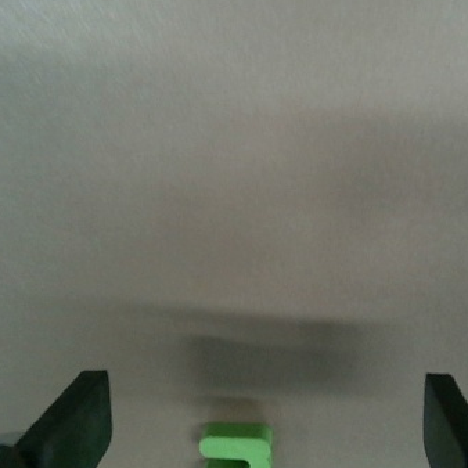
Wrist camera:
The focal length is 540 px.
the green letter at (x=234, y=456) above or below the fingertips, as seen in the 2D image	below
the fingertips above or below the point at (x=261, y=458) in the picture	above
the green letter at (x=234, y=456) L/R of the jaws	left
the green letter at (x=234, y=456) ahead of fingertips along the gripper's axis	0.013 meters
